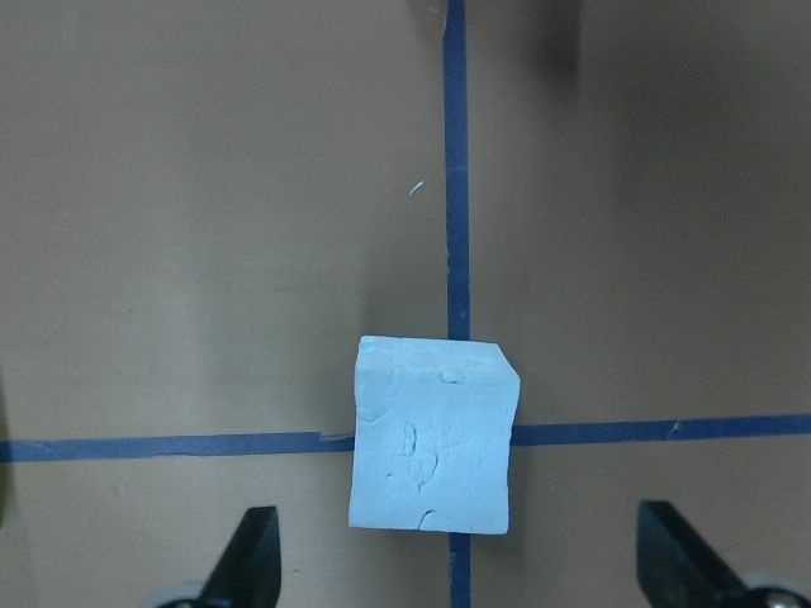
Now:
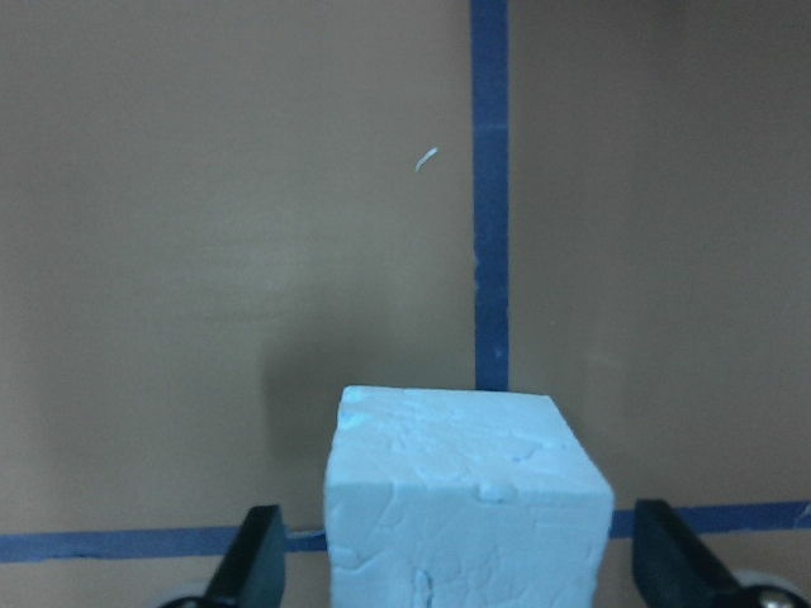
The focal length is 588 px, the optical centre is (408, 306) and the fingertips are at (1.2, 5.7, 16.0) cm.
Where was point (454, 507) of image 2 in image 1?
[428, 385]
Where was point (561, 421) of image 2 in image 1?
[501, 354]
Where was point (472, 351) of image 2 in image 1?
[445, 314]
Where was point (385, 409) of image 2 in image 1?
[389, 345]
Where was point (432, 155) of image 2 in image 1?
[420, 185]
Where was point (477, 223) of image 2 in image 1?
[448, 229]
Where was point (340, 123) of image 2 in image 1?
[362, 165]
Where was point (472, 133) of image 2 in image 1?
[445, 172]
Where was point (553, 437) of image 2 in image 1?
[492, 359]
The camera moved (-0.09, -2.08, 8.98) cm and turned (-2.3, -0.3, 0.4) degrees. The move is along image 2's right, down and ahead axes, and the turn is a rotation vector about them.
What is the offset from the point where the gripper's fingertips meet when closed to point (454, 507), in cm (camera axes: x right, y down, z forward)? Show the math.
Same point in image 1: (428, 385)
Lens distortion: small
With the camera's turn undone = (428, 385) rotated by (2.3, 0.3, -0.4) degrees = (431, 361)
Parallax in y = 361 − 507 = -146 px
Pixels from centre = 361 − 306 = 55 px
Depth = (focal length × move down − pixels from centre × move ahead) ÷ parallax = (588 × (-2.08) − 55 × 8.98) ÷ (-146) = (-1223.04 − 493.9) ÷ (-146) = -1716.94 ÷ (-146) = 11.8 cm
Right of the camera = (x − centre x) × depth ÷ focal length = (454 − 408) × 11.8 ÷ 588 = 0.9 cm
Down from the camera = (y − centre y) × depth ÷ focal length = (507 − 306) × 11.8 ÷ 588 = 4.0 cm
From the fingertips = (right, down, depth) − fingertips = (0.9, 4.0, 11.8) − (1.2, 5.7, 16.0) = (-0.3, -1.7, -4.2) cm
Between the fingers? no
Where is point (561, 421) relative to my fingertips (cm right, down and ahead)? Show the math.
Same point in image 1: (501, 354)
Lens distortion: small
With the camera's turn undone = (501, 354) rotated by (2.3, 0.3, -0.4) degrees = (504, 330)
Parallax in y = 330 − 421 = -91 px
Pixels from centre = 330 − 306 = 24 px
Depth = (focal length × move down − pixels from centre × move ahead) ÷ parallax = (588 × (-2.08) − 24 × 8.98) ÷ (-91) = (-1223.04 − 215.52) ÷ (-91) = -1438.56 ÷ (-91) = 15.8 cm
Right of the camera = (x − centre x) × depth ÷ focal length = (561 − 408) × 15.8 ÷ 588 = 4.1 cm
Down from the camera = (y − centre y) × depth ÷ focal length = (421 − 306) × 15.8 ÷ 588 = 3.1 cm
From the fingertips = (right, down, depth) − fingertips = (4.1, 3.1, 15.8) − (1.2, 5.7, 16.0) = (2.9, -2.6, -0.2) cm
Between the fingers? no
